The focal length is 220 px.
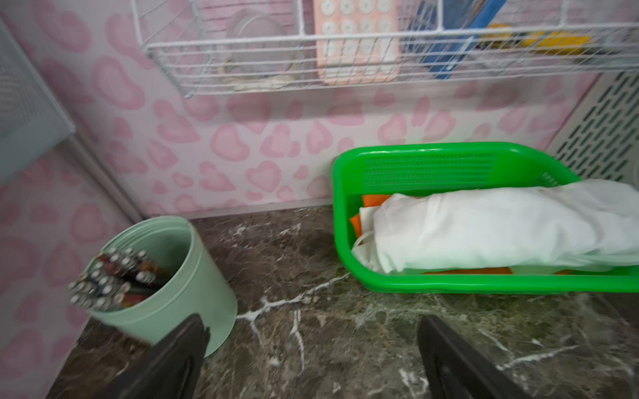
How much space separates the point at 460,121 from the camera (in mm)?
414

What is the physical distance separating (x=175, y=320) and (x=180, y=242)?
0.305 ft

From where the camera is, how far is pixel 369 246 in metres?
0.297

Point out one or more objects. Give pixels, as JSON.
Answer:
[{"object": "orange cloth", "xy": [374, 200]}]

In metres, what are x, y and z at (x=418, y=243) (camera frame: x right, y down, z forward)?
(0.124, 0.049, 0.264)

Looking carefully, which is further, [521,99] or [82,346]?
[521,99]

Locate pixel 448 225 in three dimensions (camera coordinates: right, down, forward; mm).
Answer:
(162, 30, 268)

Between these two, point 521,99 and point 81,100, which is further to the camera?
point 521,99

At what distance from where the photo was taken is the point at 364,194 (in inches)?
18.20

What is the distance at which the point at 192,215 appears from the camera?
1.604 feet

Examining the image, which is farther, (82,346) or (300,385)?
(82,346)

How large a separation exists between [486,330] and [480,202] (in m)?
0.162

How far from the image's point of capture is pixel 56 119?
0.271m

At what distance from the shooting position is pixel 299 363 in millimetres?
290

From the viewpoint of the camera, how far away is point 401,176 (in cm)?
44.0

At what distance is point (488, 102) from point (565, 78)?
127 mm

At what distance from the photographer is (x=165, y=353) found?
0.070 m

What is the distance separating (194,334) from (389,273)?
0.239 metres
